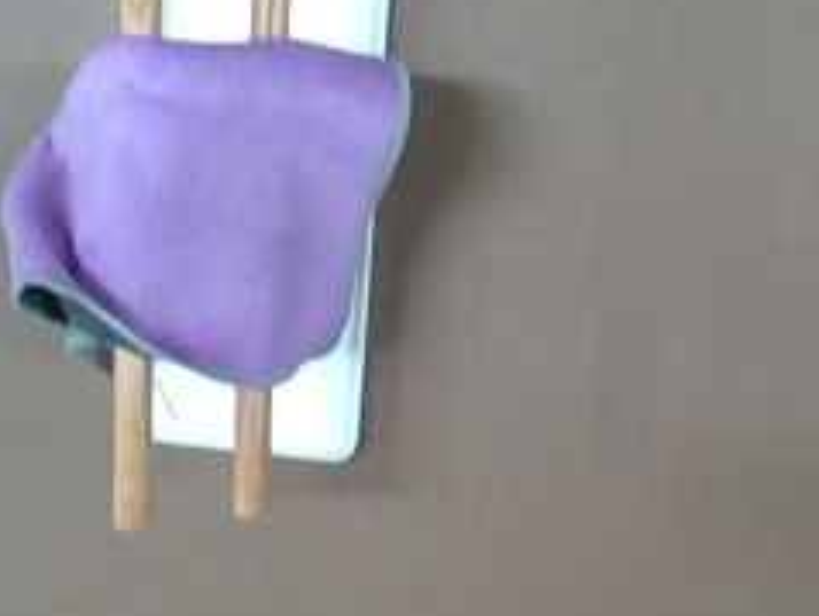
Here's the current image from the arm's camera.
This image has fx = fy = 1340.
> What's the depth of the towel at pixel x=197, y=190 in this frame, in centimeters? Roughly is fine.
About 50 cm.
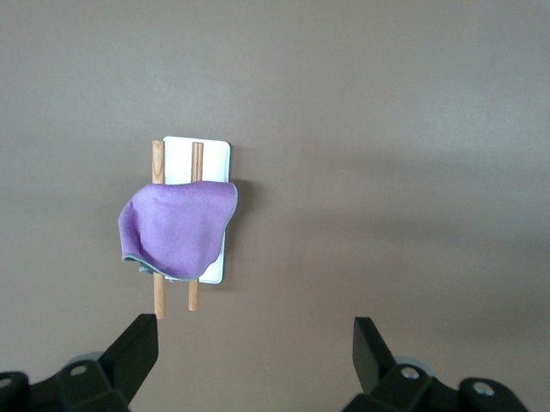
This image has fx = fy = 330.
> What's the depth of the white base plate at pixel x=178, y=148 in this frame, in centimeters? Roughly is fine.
About 53 cm.
